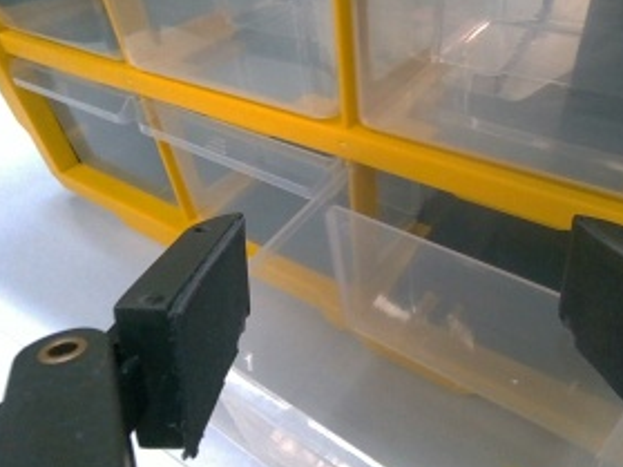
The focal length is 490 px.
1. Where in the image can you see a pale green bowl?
not visible
2. How distant is the drawer at (447, 325) from the surface at (456, 177), in cm?
5.7
3. I'm checking: the surface at (85, 197) further than 80 centimeters from the camera? (Y/N)
N
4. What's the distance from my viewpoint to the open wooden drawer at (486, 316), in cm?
can't see any open wooden drawer
5. which is deeper the surface at (617, 88) or the surface at (99, 345)
surface at (617, 88)
